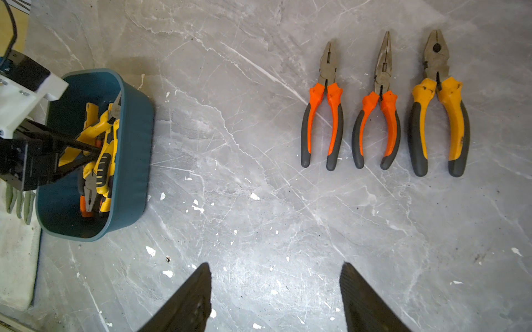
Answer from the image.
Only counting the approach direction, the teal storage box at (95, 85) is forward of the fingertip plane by 28 centimetres.
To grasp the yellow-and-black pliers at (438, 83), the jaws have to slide right.
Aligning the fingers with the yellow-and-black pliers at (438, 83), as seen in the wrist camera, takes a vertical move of 7 centimetres up.
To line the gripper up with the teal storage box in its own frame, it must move 6 centimetres up.
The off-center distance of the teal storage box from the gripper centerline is 31 centimetres left.
